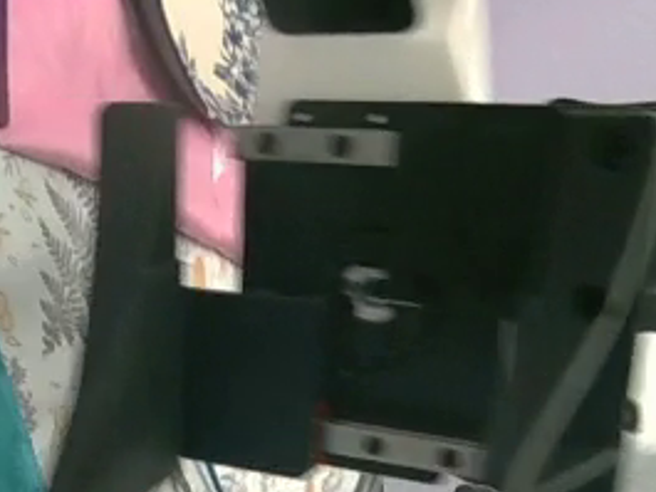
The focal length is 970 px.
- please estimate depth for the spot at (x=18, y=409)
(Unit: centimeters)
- That's 31.0 cm.
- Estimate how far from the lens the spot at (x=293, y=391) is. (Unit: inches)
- Somewhere near 10.2 in.
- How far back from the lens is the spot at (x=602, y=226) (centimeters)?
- The spot at (x=602, y=226) sits about 21.5 cm away.
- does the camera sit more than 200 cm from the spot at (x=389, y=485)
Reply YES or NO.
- NO.
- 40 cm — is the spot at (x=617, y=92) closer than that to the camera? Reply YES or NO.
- NO.
